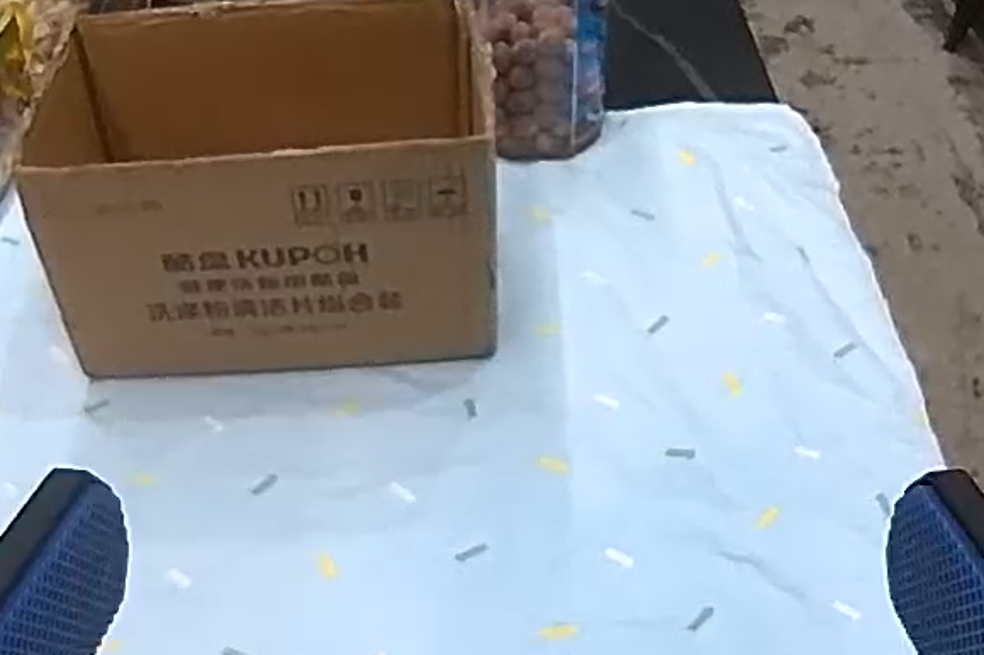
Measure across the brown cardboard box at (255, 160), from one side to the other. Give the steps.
Physical span ≈ 20.5 cm
Edges: (246, 5), (268, 369)
Span in the image = √((268 - 246)² + (369 - 5)²) = 365 px
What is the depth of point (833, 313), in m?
0.58
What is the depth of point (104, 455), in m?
0.51
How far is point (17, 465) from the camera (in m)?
0.50
